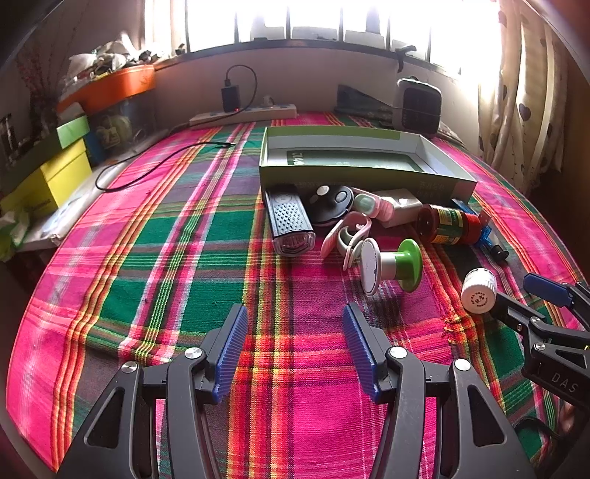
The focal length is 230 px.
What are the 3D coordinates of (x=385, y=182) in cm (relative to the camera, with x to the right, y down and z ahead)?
(8.5, -6.3, 19.3)

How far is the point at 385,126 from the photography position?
1.475 ft

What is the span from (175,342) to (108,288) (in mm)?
86

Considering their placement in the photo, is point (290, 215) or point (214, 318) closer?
point (214, 318)

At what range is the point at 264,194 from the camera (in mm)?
198

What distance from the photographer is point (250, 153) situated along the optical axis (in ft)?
0.963

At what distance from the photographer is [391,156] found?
0.948ft

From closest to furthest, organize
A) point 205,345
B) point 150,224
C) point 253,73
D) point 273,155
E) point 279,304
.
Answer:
point 205,345 < point 279,304 < point 150,224 < point 273,155 < point 253,73

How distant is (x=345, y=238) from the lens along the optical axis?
6.05 inches

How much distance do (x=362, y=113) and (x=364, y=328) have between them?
0.597m

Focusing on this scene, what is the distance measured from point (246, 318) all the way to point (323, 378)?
0.165ft

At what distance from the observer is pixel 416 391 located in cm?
5.3

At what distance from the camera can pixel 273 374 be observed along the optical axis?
3.97 inches

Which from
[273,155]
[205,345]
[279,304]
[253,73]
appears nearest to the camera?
[205,345]

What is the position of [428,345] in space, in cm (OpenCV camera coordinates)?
(7.7, 5.5, 10.6)

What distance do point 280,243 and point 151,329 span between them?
10.1 centimetres

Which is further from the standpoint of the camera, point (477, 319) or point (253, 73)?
point (253, 73)

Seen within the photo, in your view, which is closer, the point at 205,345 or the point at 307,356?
the point at 205,345

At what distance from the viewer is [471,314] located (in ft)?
0.379

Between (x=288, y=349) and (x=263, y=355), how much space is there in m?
0.013

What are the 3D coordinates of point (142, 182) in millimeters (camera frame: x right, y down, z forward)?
(-212, -95, 257)

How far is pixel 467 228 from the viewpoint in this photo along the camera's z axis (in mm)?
148

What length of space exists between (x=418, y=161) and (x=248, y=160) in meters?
0.248
